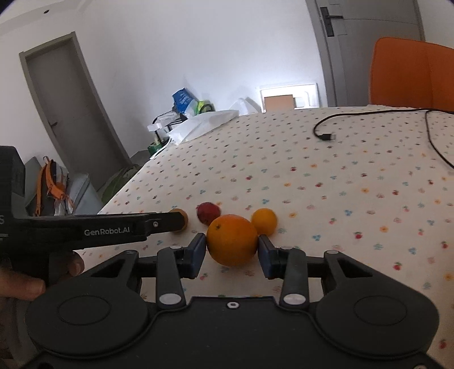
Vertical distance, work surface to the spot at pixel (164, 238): 0.0 cm
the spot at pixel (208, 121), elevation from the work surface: 2.5 cm
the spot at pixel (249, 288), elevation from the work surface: 0.0 cm
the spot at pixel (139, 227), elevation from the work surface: 6.4 cm
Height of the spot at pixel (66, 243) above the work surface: 9.2 cm
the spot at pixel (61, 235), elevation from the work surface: 9.9 cm
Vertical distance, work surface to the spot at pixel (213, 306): 9.3 cm
